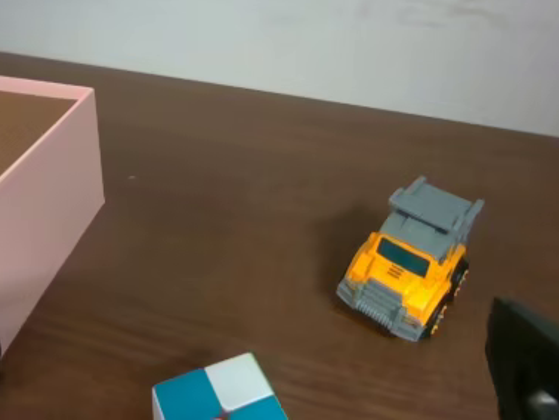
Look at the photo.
If we only count the gripper's forward direction, how far is the cube located at (222,391) from the fingertips? I need it in m. Tell me briefly.
Around 0.076 metres to go.

How far should the hand move laterally to line up with the cube located at (222,391)? I need it in m. Tell me briefly.
0.003 metres left, more or less.

Would you say the end effector should go up or down, in its camera view, to point directly at the cube located at (222,391)? Answer in a sentence.
Go down.

